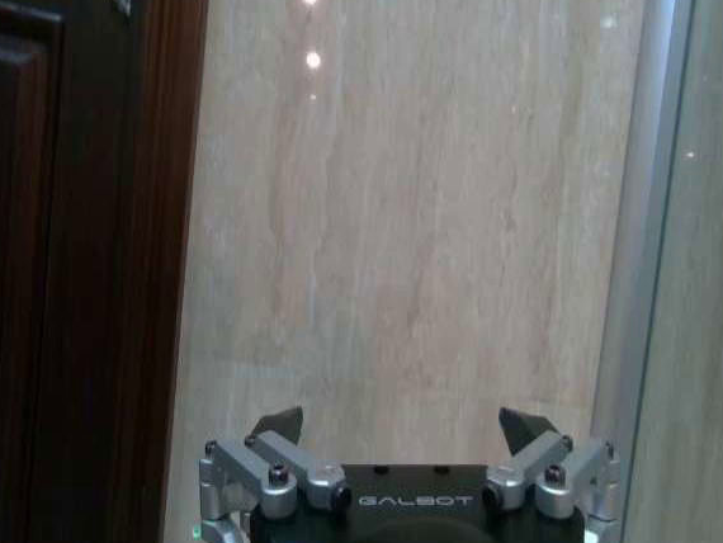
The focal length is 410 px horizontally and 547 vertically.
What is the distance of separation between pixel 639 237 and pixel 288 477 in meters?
0.484

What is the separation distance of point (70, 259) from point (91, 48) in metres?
0.193

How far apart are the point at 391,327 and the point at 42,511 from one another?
1.566 ft

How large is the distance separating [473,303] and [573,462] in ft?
1.130

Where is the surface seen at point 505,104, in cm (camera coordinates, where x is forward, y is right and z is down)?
(47.1, 16.8, -14.5)

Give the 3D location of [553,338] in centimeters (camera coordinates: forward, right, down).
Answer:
(48.6, 23.4, 6.0)

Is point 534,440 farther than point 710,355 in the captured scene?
No

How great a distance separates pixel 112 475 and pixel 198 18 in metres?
0.353

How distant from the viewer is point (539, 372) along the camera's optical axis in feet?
1.593

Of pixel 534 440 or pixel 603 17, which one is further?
pixel 603 17

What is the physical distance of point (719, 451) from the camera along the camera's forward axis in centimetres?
50.1

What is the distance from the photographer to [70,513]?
53.6cm

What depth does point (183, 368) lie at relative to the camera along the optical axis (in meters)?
0.444

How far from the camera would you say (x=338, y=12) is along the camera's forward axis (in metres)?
0.447

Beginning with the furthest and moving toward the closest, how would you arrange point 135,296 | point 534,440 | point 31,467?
point 31,467, point 135,296, point 534,440

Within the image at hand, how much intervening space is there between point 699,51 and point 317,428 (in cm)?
53.8

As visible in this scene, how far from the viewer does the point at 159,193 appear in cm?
41.7

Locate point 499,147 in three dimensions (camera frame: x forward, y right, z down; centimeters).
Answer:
(47.2, 16.1, -10.8)

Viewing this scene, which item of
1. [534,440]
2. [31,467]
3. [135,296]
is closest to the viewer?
[534,440]

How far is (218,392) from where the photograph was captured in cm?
44.8

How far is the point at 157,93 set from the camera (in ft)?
1.361

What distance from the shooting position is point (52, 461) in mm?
532
